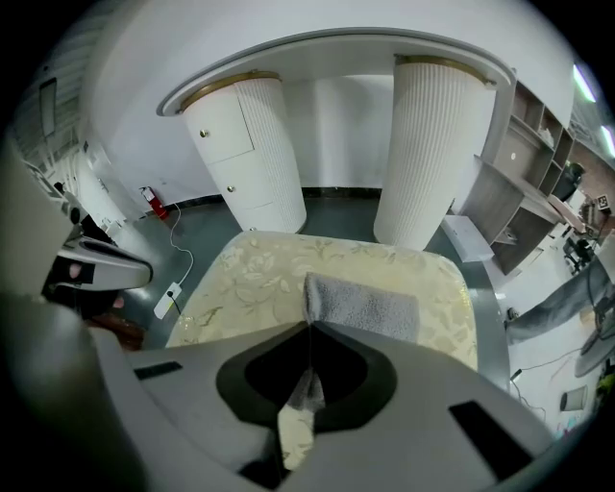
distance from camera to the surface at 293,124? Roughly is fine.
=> Approx. 0.67 metres.
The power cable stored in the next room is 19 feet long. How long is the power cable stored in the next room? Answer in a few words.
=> 19 feet
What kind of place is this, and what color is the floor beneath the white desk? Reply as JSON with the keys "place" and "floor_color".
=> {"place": "indoor room", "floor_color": "dark grey-green"}
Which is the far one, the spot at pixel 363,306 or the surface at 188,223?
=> The surface at 188,223.
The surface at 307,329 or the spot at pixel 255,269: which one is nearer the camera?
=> The surface at 307,329.
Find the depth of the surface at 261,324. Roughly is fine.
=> Approx. 0.12 metres.
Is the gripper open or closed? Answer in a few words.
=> Closed, or nearly so
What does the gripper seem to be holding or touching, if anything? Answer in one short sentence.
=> It seems to be holding a piece of grey fabric.
